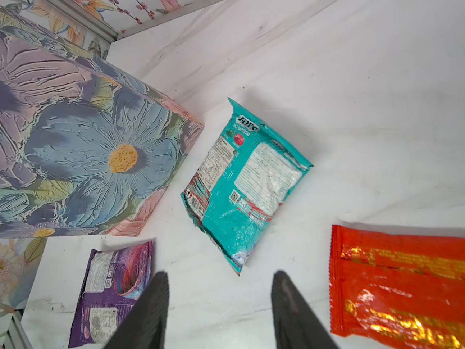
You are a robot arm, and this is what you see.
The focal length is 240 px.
Which horizontal direction in the frame should the gripper slide to get away from the purple pouch seen at column 117, row 273?

right

Compared with the gripper, is the teal pouch seen at column 254, row 167 farther left?

No.

Tell me if the teal pouch seen at column 254, row 167 is up or down from the purple pouch seen at column 117, row 273 in this photo.

up

Suppose the gripper extends 30 cm forward. Do the fingertips end up beyond the point level with the purple pouch seen at column 117, row 273?

Yes.

